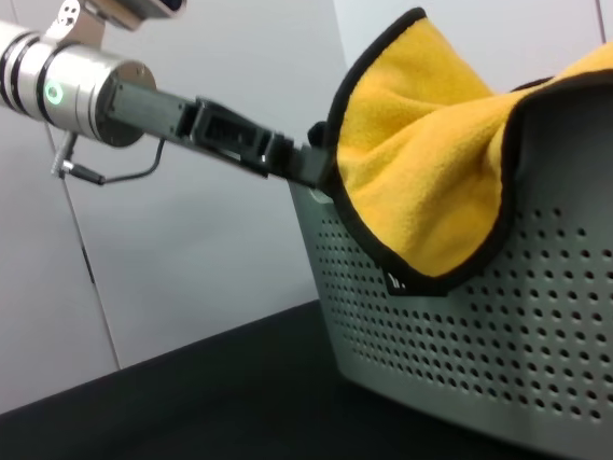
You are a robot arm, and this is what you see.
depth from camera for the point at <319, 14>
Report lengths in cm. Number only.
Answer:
84.7
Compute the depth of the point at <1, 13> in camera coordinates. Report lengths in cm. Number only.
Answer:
66.7
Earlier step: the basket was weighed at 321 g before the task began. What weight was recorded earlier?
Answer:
321 g
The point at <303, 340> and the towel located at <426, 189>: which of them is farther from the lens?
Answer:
point at <303, 340>
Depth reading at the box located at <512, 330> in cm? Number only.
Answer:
35.1
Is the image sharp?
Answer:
It is slightly soft, with the robot arm and gripper looking a little blurry.
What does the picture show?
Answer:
A robot arm's gripper is at a yellow cloth with black edging that hangs over the side of a grey perforated basket.
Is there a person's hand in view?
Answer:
No, none is visible.
